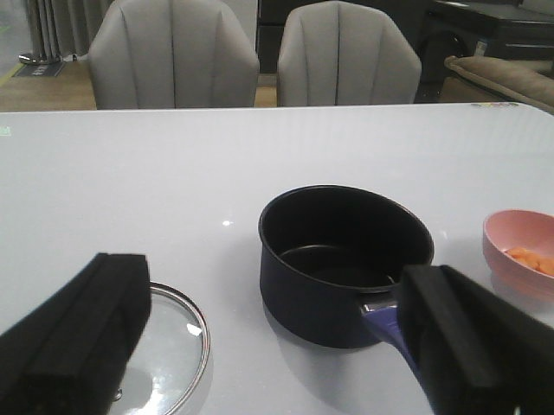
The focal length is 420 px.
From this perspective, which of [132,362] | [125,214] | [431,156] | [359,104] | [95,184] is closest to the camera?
[132,362]

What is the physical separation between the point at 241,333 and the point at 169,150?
423 mm

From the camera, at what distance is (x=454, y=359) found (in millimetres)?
76

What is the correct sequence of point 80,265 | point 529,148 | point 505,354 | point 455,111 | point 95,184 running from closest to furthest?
point 505,354 < point 80,265 < point 95,184 < point 529,148 < point 455,111

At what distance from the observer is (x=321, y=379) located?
0.376 m

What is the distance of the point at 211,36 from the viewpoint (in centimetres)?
131.2

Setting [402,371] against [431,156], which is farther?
[431,156]

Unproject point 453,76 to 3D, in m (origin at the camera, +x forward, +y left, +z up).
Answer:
(1.872, -0.769, 0.490)

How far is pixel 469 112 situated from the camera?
1.052 metres

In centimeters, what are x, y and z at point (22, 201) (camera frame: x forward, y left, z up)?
(58.3, 34.7, -1.7)

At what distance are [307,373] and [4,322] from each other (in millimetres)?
290

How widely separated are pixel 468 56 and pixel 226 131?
1676 millimetres

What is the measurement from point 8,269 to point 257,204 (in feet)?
1.020

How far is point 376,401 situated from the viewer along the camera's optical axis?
14.28 inches

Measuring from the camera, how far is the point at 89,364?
2.83 inches

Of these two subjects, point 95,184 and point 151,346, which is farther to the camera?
point 95,184

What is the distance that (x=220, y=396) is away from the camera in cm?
35.9

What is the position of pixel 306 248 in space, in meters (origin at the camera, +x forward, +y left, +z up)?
(0.525, -0.036, -0.075)

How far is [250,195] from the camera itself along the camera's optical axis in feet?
2.088

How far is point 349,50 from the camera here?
1.417 meters

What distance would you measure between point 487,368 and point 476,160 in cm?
81.4

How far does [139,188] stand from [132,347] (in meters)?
0.567
